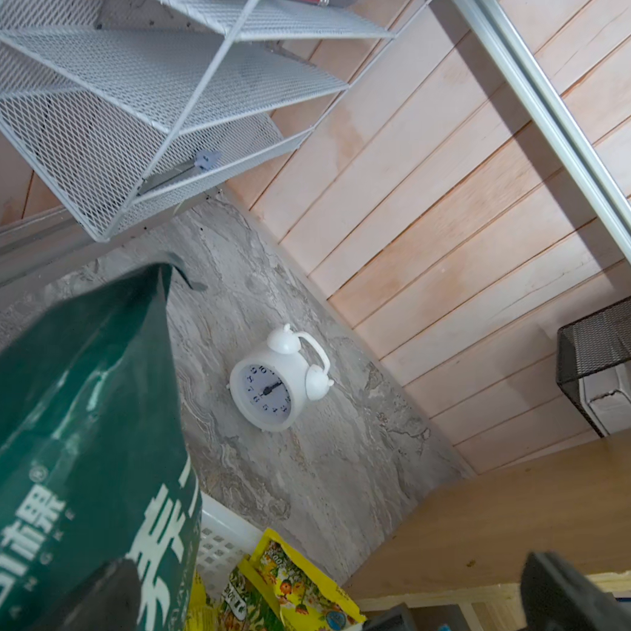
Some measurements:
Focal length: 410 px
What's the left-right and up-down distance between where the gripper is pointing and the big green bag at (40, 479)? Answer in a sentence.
Lining the jaws up with the big green bag at (40, 479) requires a translation of 59 mm to the left and 27 mm up.
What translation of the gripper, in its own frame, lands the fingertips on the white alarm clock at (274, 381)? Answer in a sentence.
The TCP reaches the white alarm clock at (274, 381) after a tool-frame translation of 61 mm to the left, 148 mm down and 303 mm forward.
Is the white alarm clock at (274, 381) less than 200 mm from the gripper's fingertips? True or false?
False.
